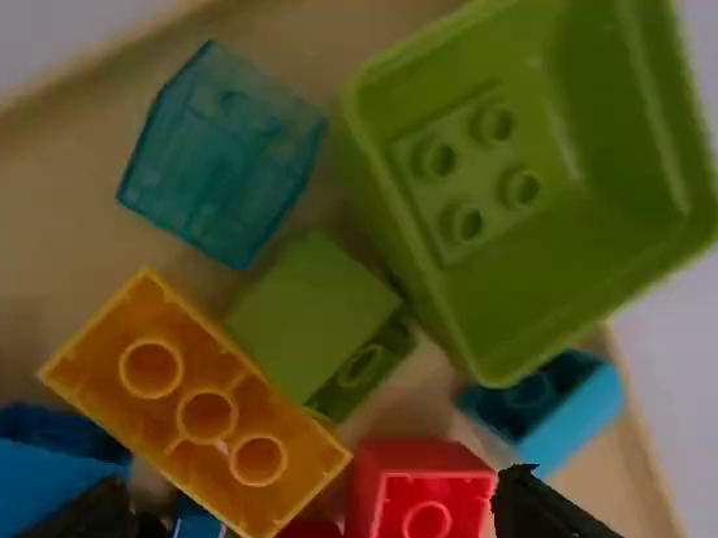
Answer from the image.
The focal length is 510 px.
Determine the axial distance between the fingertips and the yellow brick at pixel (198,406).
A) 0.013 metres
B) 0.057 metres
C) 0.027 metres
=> C) 0.027 metres
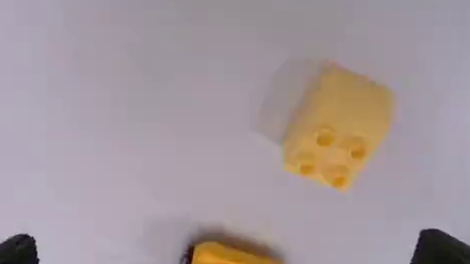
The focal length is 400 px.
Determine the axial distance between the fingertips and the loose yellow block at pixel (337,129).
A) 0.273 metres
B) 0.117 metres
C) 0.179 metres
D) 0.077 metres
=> D) 0.077 metres
